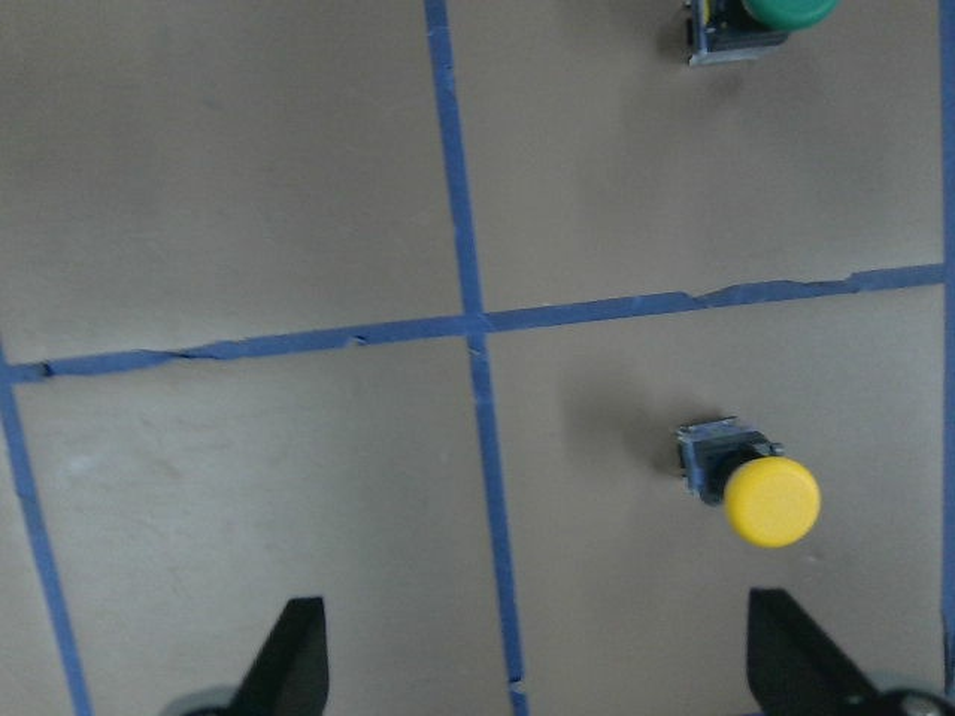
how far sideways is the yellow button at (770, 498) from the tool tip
Right: 0.105 metres.
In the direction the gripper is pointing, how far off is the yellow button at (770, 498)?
0.120 metres.
